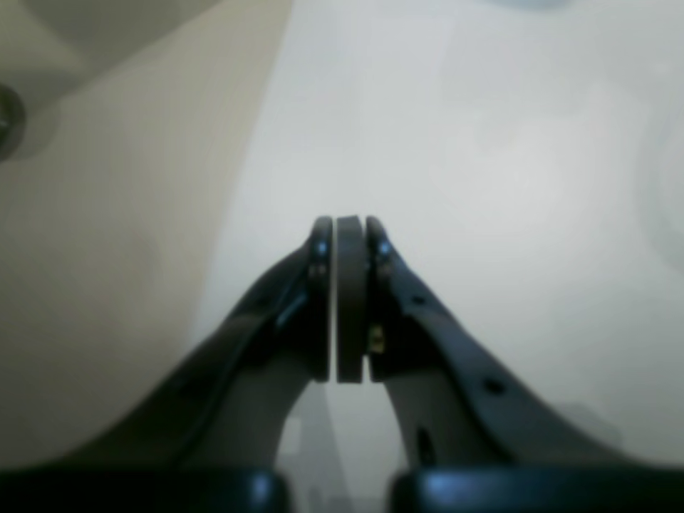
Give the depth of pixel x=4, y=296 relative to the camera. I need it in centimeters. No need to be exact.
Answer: The camera is 24 cm from pixel x=4, y=296.
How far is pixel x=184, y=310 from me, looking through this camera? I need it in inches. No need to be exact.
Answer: It's about 9 in away.
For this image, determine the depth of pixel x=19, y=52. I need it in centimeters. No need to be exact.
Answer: Maybe 27 cm.
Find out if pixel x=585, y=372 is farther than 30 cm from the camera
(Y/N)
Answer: N
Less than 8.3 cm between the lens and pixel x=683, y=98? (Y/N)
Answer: N
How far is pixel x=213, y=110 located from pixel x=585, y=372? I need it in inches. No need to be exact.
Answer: approx 10 in
